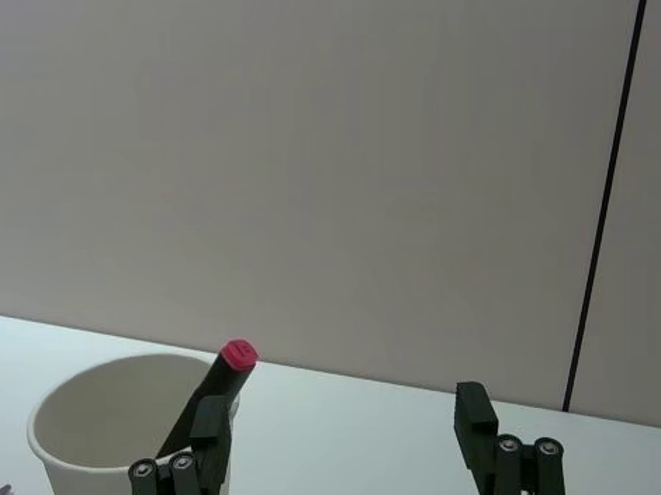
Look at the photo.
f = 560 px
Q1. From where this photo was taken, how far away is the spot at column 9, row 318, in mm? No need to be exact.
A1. 544

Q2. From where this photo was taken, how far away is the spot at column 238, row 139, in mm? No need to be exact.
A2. 430

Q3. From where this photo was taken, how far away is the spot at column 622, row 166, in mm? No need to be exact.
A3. 363

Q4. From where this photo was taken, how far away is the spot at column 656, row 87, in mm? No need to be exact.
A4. 339

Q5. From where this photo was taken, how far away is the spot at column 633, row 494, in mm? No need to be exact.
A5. 379

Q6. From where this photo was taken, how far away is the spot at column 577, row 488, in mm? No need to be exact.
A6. 383

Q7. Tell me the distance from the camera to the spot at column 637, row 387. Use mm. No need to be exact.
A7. 422

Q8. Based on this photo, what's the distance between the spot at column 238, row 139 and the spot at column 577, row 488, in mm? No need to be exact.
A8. 353

